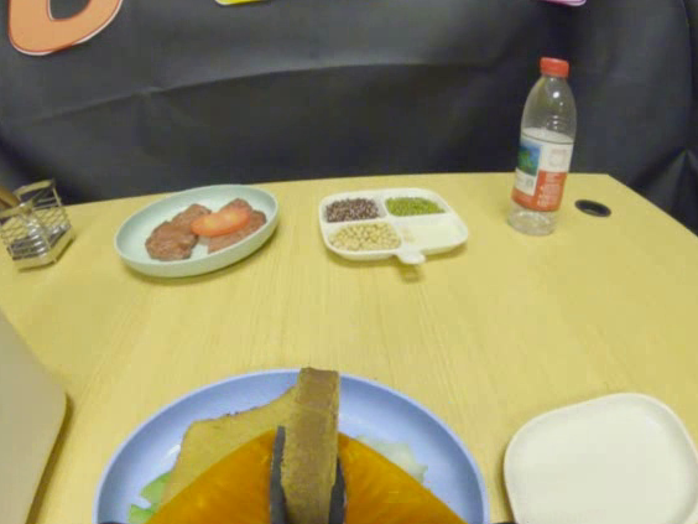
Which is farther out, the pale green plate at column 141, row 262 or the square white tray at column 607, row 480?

pale green plate

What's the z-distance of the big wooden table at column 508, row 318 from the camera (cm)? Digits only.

32.1

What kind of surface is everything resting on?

A light wooden table

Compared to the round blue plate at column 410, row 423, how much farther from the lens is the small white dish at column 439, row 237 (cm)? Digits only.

21.9

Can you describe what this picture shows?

A gripper with orange fingers holds a brown, bread-like piece above a blue plate of food, with a plate of meat and tomato, a divided dish of beans or grains, a plastic bottle and an empty white plate nearby.

